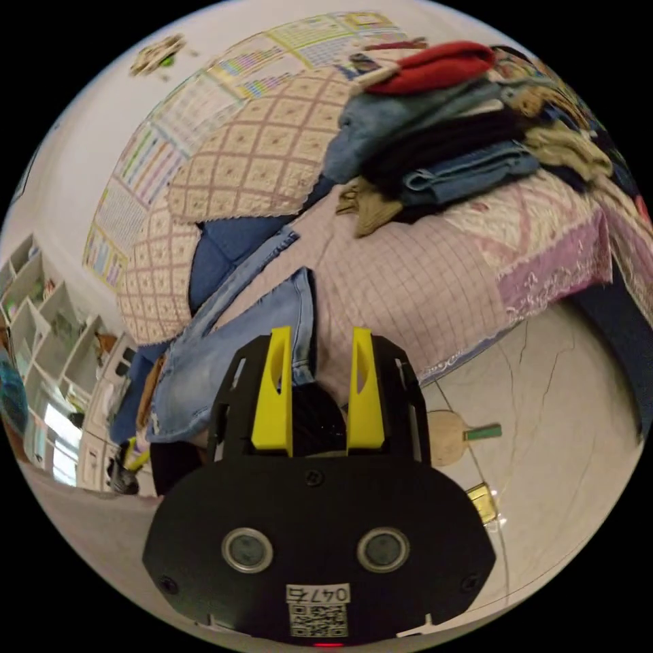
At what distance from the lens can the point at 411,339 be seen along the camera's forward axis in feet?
0.730

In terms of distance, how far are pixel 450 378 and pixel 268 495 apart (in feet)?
2.151

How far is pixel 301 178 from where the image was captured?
19.52 inches

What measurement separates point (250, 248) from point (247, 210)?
0.493 feet

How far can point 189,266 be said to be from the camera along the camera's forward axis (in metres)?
0.651

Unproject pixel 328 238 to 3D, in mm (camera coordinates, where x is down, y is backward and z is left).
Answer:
(-186, -356, 1)

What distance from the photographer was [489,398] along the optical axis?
0.433 meters

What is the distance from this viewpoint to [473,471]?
1.210 ft

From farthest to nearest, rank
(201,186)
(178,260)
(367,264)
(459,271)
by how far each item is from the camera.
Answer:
(178,260)
(201,186)
(367,264)
(459,271)

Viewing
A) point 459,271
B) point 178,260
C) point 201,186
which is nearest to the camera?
point 459,271

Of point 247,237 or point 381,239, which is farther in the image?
point 247,237

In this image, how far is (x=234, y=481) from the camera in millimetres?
41

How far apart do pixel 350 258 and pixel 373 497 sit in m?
0.284

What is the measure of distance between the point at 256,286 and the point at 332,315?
0.286 meters

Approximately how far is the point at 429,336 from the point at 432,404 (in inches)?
16.95

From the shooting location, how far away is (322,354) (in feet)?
0.793

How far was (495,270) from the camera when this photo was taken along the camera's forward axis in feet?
0.591

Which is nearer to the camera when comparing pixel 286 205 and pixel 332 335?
pixel 332 335

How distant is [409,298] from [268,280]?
1.032 feet

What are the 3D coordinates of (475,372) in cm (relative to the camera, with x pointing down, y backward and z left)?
(13.2, -49.9, -47.2)

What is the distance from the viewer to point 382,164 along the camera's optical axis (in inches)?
7.50

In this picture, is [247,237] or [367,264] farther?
[247,237]

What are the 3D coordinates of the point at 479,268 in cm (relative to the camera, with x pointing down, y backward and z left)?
(-7.8, -18.5, -18.8)
